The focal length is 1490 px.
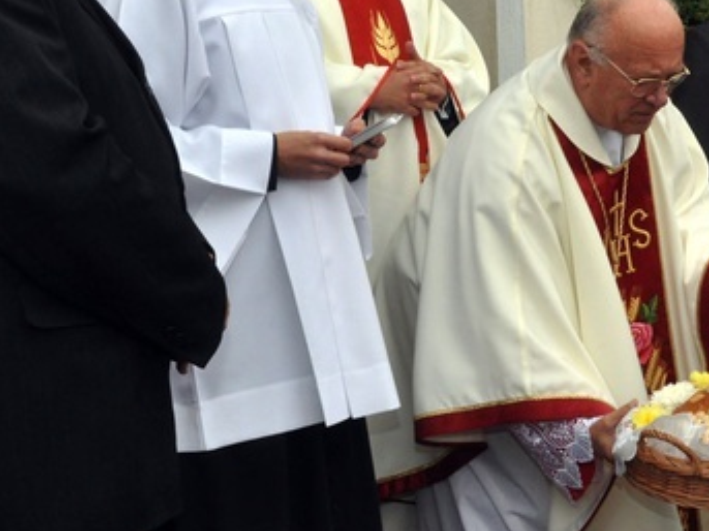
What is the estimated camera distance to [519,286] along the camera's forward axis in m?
3.47

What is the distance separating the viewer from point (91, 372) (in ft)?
6.49

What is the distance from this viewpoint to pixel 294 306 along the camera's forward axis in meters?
3.07

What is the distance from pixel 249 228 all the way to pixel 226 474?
0.50 metres

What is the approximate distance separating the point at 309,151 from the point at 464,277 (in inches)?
27.3

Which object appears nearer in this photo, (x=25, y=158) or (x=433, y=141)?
(x=25, y=158)

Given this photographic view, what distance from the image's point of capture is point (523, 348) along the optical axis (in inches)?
133

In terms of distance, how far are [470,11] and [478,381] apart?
1.99m

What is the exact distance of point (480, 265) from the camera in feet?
11.5

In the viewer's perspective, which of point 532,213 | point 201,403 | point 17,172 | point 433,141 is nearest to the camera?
point 17,172

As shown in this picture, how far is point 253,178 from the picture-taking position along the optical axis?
2.97 metres

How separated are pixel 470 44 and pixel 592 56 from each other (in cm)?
101

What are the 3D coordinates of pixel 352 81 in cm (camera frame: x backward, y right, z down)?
(-389, -1, -48)

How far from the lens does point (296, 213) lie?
10.1ft

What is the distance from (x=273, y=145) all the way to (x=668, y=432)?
3.14 feet

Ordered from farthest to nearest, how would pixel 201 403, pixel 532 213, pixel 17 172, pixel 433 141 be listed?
pixel 433 141 > pixel 532 213 > pixel 201 403 > pixel 17 172

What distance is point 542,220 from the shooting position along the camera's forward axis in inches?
139

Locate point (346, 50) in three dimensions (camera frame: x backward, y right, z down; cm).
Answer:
(-418, -2, -61)

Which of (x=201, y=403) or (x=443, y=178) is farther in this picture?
(x=443, y=178)

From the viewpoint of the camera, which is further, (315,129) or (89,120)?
(315,129)

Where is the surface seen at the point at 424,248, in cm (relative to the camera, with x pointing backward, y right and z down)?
(-373, 18, -4)

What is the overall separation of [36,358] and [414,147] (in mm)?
2363

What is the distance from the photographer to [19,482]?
1.94 m
